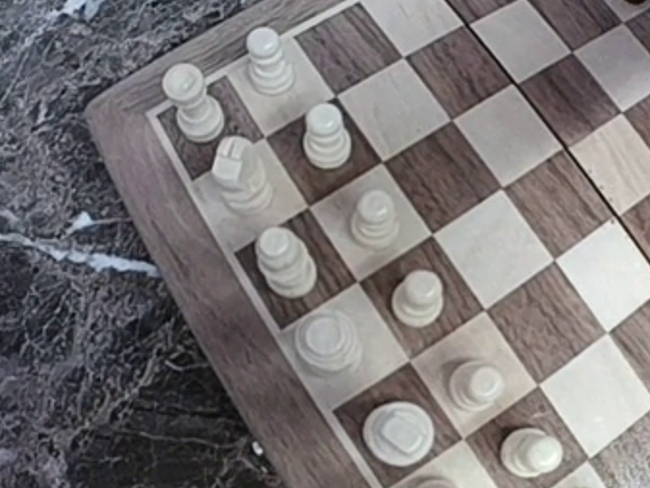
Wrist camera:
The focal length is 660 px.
distance camera the surface at (93, 271)
Tell me briefly.
Maybe 24.9 cm.
Please tell me the depth of the surface at (477, 274) as seen from the camera. Tell me briefly.
Roughly 21.5 cm.
At what distance from the camera does the surface at (593, 313) appear? Tell me briefly.
It's 20.9 cm away.
Estimate how far from the lens the surface at (355, 222) is. Tell me briefly.
20.9 cm from the camera.
Estimate the distance from the camera to the surface at (390, 211). Tell me briefly.
Around 21.1 cm.
Depth of the surface at (178, 436) from the viewer? Tell me briefly.
Close to 23.1 cm.
please estimate depth for the surface at (278, 332)
Tell me briefly.
About 21.5 cm from the camera.
